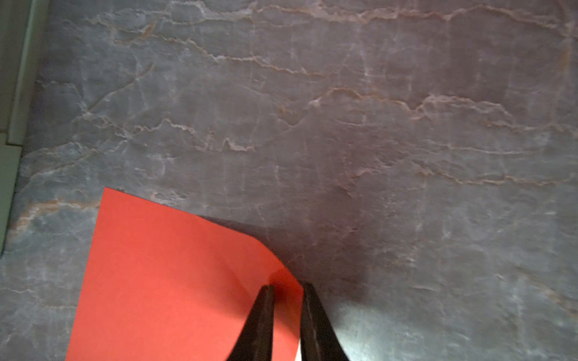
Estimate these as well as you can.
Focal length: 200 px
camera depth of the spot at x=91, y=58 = 0.110 m
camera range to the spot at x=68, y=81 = 0.111 m
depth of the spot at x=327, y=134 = 0.098 m
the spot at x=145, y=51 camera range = 0.107 m
